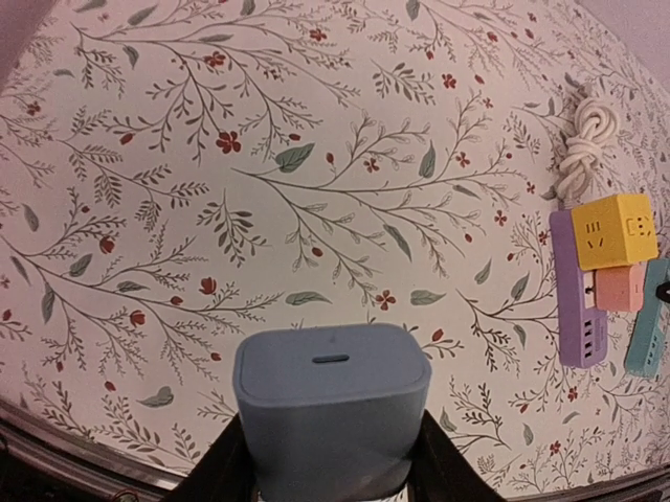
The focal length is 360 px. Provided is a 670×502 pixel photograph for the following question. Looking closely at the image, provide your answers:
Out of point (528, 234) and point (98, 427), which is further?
point (528, 234)

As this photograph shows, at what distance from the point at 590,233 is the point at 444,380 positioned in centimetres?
18.3

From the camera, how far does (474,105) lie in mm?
303

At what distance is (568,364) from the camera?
0.288 metres

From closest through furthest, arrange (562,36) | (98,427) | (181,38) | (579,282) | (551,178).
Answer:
(98,427) < (181,38) < (579,282) < (551,178) < (562,36)

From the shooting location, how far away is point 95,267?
0.710 ft

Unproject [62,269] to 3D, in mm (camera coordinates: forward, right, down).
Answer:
(209, -197, 18)

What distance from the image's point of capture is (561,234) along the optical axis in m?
0.296

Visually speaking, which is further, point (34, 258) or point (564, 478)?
point (564, 478)

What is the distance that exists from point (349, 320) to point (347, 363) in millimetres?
184

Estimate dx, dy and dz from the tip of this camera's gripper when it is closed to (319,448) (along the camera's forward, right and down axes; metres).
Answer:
(-0.025, -0.003, -0.010)

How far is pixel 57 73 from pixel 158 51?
0.096m

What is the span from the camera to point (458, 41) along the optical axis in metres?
0.309

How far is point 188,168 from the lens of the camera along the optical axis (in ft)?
0.784

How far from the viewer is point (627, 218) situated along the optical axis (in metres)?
0.225

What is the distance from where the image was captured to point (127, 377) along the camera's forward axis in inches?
8.42

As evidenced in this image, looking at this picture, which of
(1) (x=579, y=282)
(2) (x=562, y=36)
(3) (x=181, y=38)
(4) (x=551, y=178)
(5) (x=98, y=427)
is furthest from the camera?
(2) (x=562, y=36)

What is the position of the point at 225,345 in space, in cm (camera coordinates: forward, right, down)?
(23.3, -7.3, 7.0)

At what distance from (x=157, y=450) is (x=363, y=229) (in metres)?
0.229

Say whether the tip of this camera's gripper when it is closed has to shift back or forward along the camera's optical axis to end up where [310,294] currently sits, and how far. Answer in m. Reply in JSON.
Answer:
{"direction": "forward", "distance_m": 0.158}

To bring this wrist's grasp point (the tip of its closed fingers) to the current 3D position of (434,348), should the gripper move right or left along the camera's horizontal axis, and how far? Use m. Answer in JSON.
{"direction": "right", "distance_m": 0.082}

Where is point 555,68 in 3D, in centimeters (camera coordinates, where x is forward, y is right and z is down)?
(34.4, 27.6, -21.8)

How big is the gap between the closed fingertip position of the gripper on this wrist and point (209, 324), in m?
0.163

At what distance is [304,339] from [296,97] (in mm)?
229

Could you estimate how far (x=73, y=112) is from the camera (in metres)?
0.220

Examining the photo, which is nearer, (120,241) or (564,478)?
(120,241)
